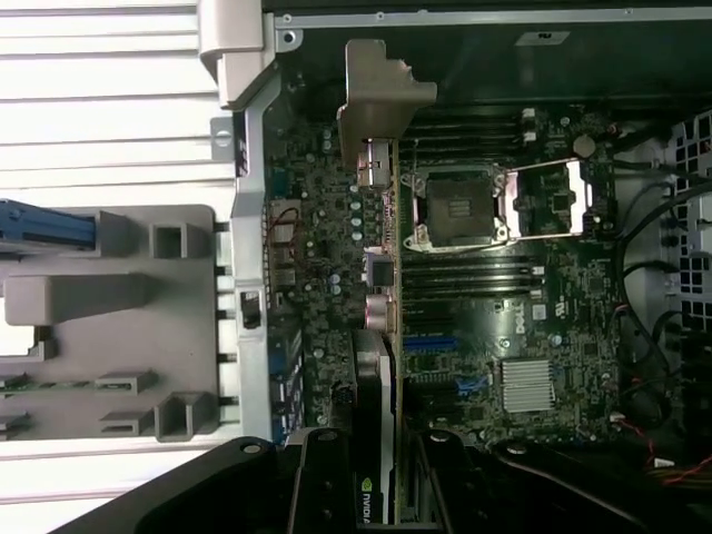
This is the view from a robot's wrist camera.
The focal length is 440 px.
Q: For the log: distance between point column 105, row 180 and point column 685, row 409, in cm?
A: 53.7 centimeters
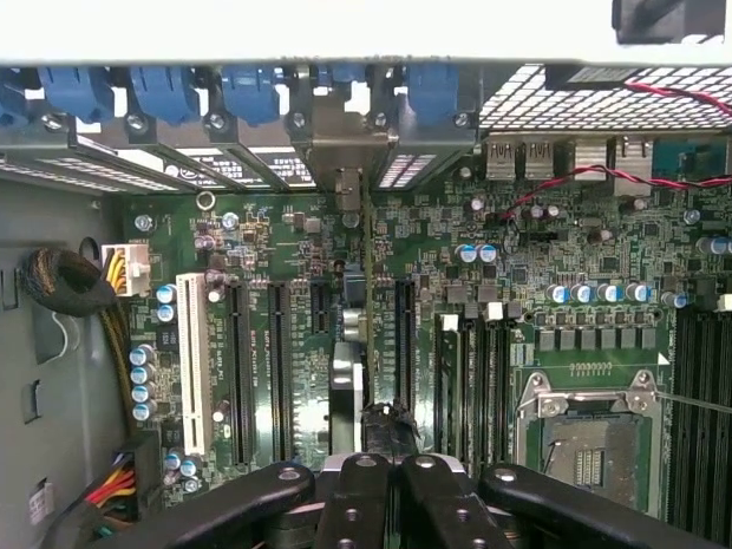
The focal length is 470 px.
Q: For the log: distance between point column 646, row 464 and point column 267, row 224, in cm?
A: 23.0 centimeters
